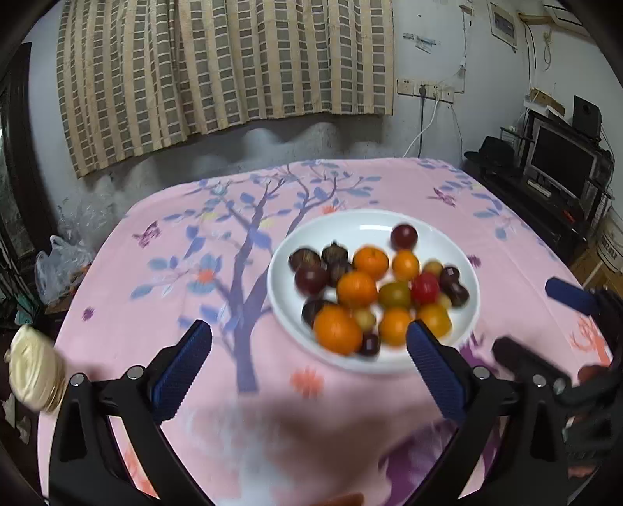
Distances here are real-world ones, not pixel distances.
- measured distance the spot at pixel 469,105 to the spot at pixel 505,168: 394mm
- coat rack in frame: no
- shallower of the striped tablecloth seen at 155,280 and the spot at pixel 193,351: not visible
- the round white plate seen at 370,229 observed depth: 354mm
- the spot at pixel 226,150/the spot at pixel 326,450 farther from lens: the spot at pixel 226,150
